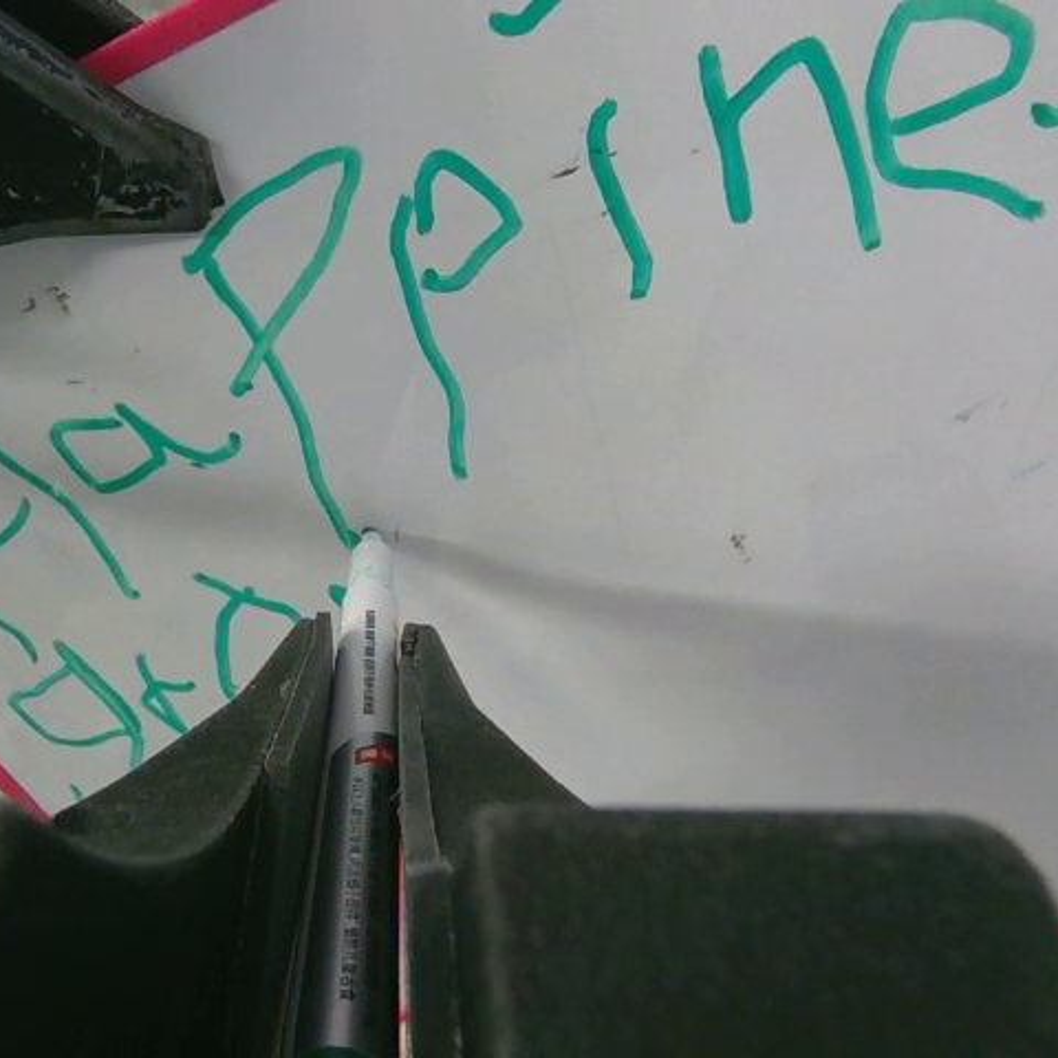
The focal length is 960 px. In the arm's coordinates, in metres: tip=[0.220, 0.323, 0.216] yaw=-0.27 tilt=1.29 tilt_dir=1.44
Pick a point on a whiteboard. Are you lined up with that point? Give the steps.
Whiteboard: pixel (865, 549)
Spot straight below the gripper: (368, 645)
Gap right in the picture ≈ 0.073 m
Gap up in the picture ≈ 0.026 m
Picture right, in the arm's axes = (cos(yaw), sin(yaw)) = (cos(-0.27), sin(-0.27)) = (0.964, -0.267)
Picture up, in the arm's axes = (-sin(yaw), cos(yaw)) = (0.267, 0.964)
Move = gap right × picture right + gap up × picture up = 0.073 × (0.964, -0.267) + 0.026 × (0.267, 0.964) = (0.077, 0.006) m
New position = tip + move = (0.220, 0.323) + (0.077, 0.006) = (0.297, 0.329) m
Distance to move = √(0.077² + 0.006²) = 0.077 m
Lined up (within 0.02 m)? 0.077 ≥ 0.02, so no
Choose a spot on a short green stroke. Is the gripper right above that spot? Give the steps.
Short green stroke: pixel (444, 164)
Spot straight below the gripper: (368, 645)
Gap right in the picture ≈ 0.021 m
Gap up in the picture ≈ 0.073 m
Picture right, in the arm's axes = (cos(yaw), sin(yaw)) = (cos(-0.27), sin(-0.27)) = (0.964, -0.267)
Picture up, in the arm's axes = (-sin(yaw), cos(yaw)) = (0.267, 0.964)
Move = gap right × picture right + gap up × picture up = 0.021 × (0.964, -0.267) + 0.073 × (0.267, 0.964) = (0.040, 0.065) m
New position = tip + move = (0.220, 0.323) + (0.040, 0.065) = (0.260, 0.388) m
Distance to move = √(0.040² + 0.065²) = 0.076 m
Lined up (within 0.02 m)? 0.076 ≥ 0.02, so no
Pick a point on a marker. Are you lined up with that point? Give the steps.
Marker: pixel (351, 981)
Spot straight below the gripper: (368, 645)
Gap right in the picture ≈ 0.023 m
Gap up in the picture ≈ -0.045 m
Picture right, in the arm's axes = (cos(yaw), sin(yaw)) = (cos(-0.27), sin(-0.27)) = (0.964, -0.267)
Picture up, in the arm's axes = (-sin(yaw), cos(yaw)) = (0.267, 0.964)
Move = gap right × picture right + gap up × picture up = 0.023 × (0.964, -0.267) + (-0.045) × (0.267, 0.964) = (0.010, -0.050) m
New position = tip + move = (0.220, 0.323) + (0.010, -0.050) = (0.230, 0.273) m
Distance to move = √(0.010² + (-0.050)²) = 0.051 m
Lined up (within 0.02 m)? 0.051 ≥ 0.02, so no
